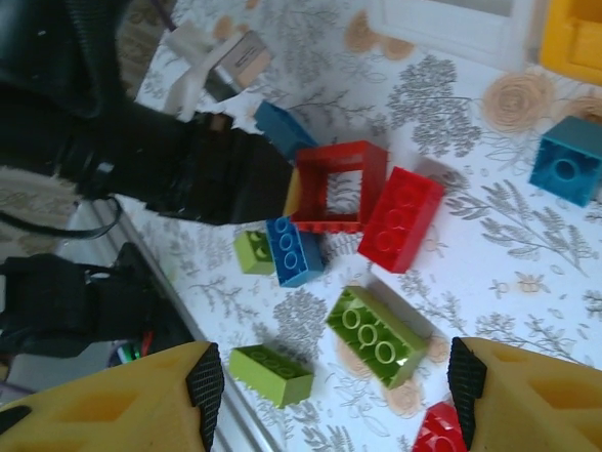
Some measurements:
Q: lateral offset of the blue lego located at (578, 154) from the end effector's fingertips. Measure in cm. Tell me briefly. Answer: 12.4 cm to the right, roughly.
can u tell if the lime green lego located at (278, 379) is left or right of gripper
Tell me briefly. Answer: The answer is left.
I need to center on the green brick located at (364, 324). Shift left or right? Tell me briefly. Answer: It's right for the green brick located at (364, 324).
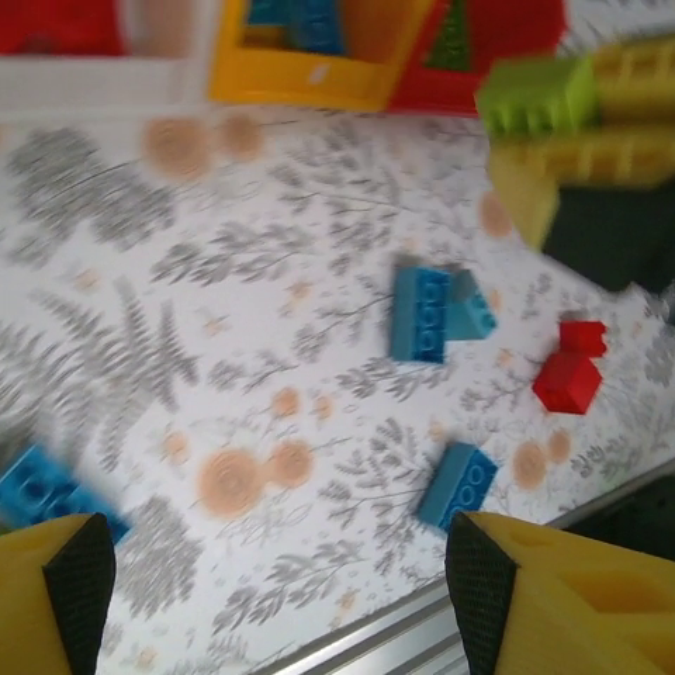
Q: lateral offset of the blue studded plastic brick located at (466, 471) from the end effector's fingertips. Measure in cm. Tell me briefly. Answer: 13.3 cm to the right, roughly.
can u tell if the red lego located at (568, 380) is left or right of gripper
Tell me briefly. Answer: The answer is right.
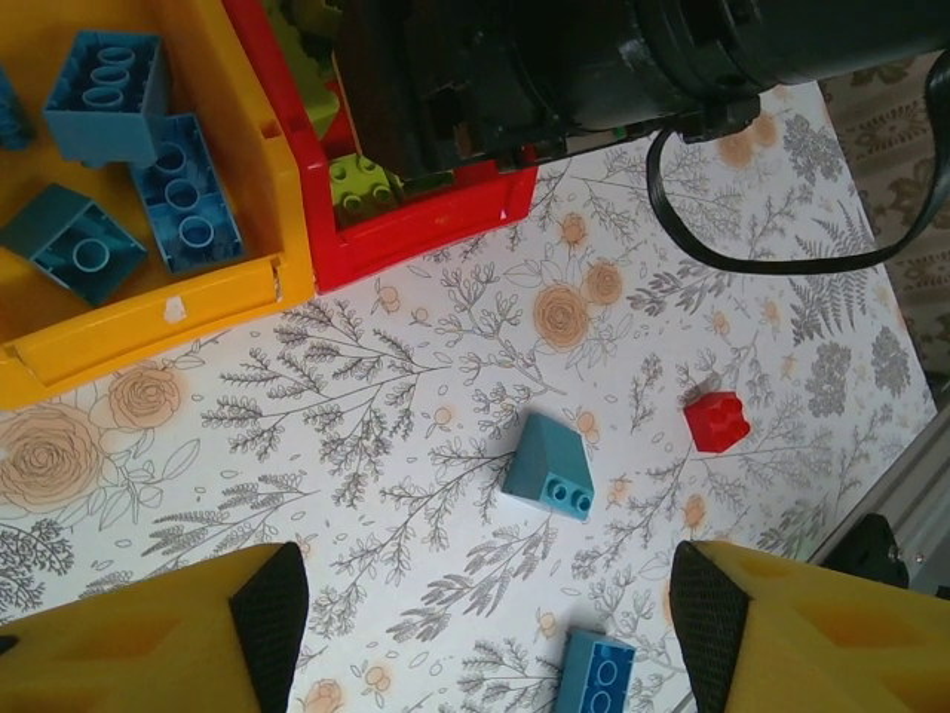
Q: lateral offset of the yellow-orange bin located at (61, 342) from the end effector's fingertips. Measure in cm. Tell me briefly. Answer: 14.7 cm to the left, roughly.
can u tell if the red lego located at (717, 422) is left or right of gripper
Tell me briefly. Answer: The answer is right.
